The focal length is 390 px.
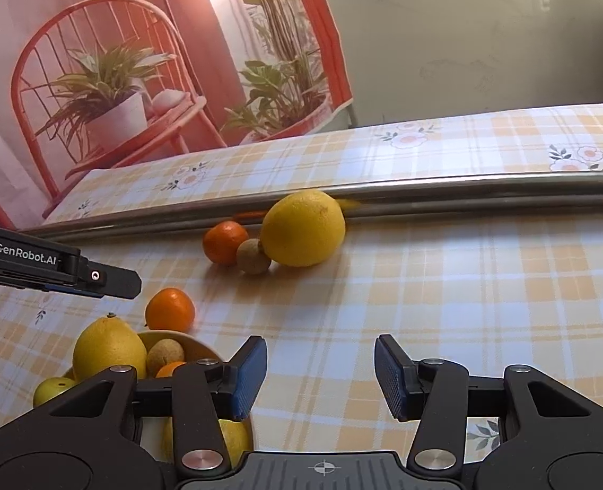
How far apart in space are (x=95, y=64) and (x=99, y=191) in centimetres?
33.3

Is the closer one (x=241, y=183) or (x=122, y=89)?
(x=241, y=183)

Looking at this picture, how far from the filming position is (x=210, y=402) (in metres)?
0.078

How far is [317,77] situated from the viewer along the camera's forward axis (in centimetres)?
111.4

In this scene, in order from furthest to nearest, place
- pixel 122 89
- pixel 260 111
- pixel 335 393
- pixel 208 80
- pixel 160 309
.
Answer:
pixel 260 111 → pixel 208 80 → pixel 122 89 → pixel 160 309 → pixel 335 393

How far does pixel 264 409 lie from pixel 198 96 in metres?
0.845

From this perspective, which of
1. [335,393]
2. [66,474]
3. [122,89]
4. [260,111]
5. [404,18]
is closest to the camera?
[66,474]

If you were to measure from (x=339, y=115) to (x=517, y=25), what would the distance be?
2.325 feet

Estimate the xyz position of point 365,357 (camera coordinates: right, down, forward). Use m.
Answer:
(0.039, 0.068, 0.231)

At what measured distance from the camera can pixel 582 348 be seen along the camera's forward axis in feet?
0.592

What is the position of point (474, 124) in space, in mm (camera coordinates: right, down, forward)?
(187, -132, 388)

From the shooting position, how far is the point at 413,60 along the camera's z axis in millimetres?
1225

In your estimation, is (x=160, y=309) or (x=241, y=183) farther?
(x=241, y=183)

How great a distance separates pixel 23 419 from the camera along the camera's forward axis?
0.057 metres

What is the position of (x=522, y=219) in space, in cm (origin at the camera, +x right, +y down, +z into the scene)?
(16.7, -2.0, 26.6)

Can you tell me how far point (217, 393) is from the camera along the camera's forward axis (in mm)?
92

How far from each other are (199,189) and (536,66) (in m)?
1.264

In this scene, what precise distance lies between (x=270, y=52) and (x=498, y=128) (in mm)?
790

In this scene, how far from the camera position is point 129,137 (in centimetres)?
80.1

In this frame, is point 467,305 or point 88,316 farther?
point 88,316

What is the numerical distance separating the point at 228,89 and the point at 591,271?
925mm

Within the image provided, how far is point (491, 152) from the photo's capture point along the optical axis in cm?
33.9

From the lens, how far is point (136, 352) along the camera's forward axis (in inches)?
9.38
